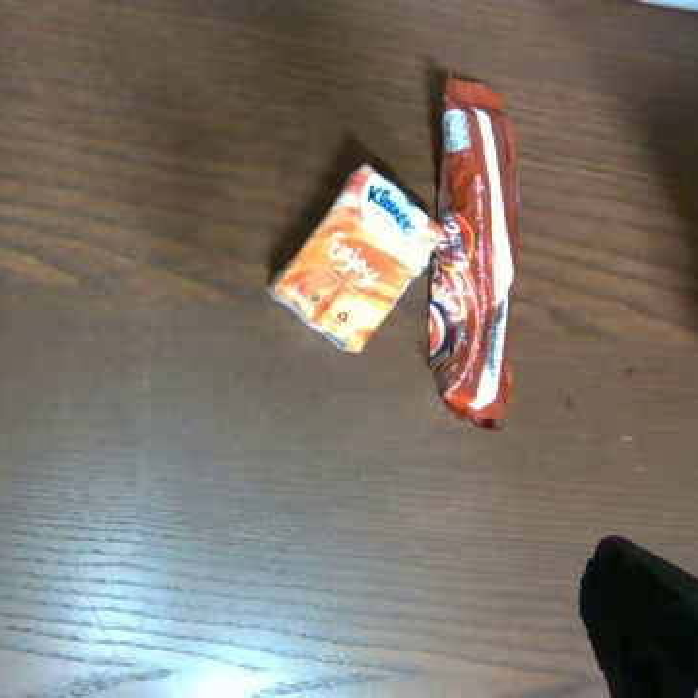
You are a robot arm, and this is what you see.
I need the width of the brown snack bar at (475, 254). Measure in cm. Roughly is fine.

4 cm

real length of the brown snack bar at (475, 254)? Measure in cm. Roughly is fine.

17 cm

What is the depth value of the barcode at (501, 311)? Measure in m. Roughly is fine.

0.30 m

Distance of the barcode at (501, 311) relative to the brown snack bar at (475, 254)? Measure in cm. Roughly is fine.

3 cm

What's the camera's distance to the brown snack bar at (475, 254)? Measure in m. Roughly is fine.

0.30 m

